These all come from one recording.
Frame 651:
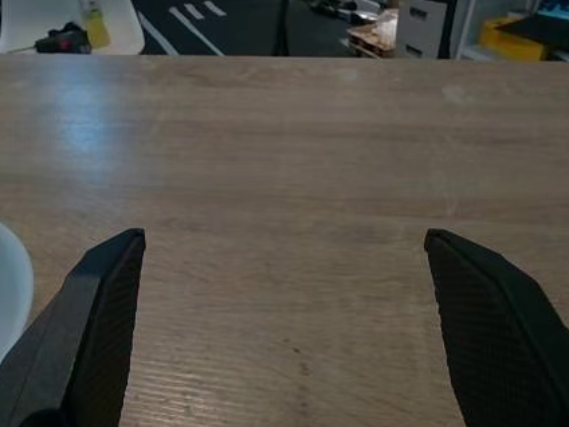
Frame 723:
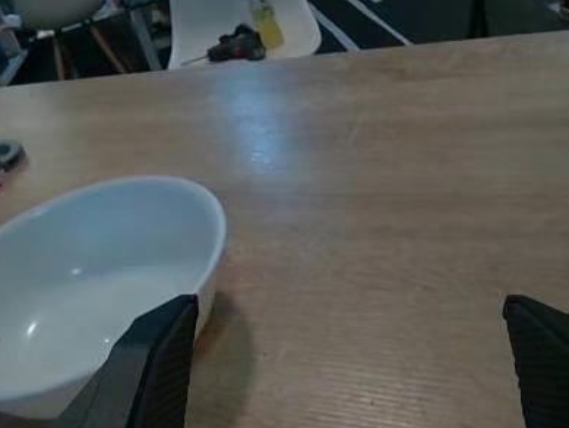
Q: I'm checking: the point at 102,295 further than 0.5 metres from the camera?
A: no
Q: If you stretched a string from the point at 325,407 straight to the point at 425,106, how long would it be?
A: ~0.295 metres
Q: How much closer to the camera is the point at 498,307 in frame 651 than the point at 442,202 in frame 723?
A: 0.275 metres
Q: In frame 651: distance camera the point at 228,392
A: ~0.231 metres
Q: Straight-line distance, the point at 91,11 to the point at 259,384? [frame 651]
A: ~1.143 metres
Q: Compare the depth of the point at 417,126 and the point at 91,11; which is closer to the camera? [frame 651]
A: the point at 417,126
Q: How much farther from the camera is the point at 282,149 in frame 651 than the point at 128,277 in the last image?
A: 0.081 metres
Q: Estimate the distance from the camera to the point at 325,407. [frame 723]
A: ~0.249 metres
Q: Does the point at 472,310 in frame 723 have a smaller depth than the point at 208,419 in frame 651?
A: no
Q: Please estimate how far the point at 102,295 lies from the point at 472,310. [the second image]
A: ~0.194 metres
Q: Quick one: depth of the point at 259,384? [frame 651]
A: ~0.235 metres
